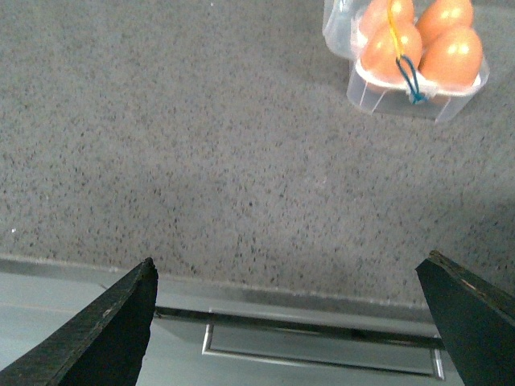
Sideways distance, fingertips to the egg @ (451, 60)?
Right: 5.2 inches.
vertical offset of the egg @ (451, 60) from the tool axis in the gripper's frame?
Up: 1.6 inches.
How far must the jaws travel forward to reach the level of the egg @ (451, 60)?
~6.6 inches.
